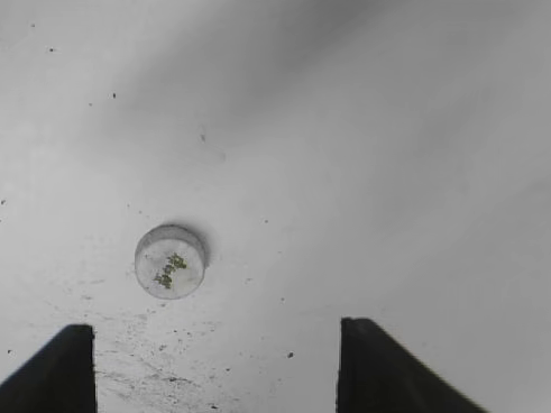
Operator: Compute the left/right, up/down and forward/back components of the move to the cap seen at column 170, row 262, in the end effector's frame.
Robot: 1.9 centimeters to the left / 2.3 centimeters down / 10.0 centimeters forward.
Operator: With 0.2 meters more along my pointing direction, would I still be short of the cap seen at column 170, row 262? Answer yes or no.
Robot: No.
